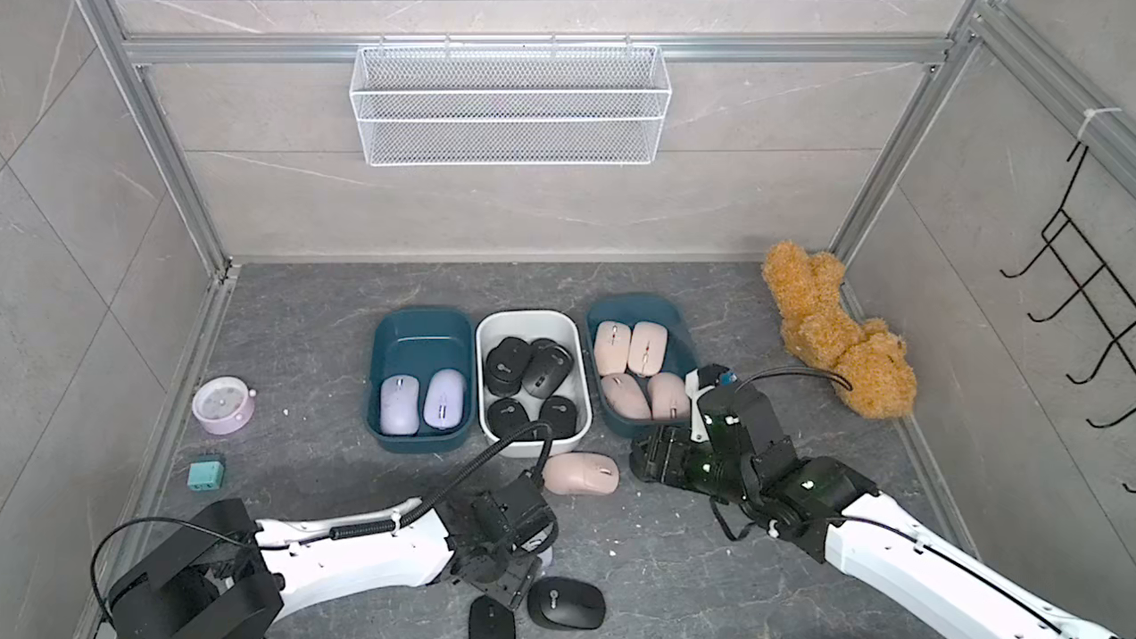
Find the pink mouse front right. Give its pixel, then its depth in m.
(620, 391), 1.004 m
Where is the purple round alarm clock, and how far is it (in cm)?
(224, 405), 100.4 cm
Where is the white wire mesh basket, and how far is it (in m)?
(417, 112), 0.902 m
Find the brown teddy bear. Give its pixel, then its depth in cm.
(871, 367), 96.4 cm
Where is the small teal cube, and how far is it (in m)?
(201, 476), 0.935 m
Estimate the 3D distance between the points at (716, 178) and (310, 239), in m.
0.75
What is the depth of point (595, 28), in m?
0.93
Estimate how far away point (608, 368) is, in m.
1.05
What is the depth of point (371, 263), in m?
1.23
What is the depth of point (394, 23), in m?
0.92
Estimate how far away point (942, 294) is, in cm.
99.7
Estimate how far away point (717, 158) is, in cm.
110.1
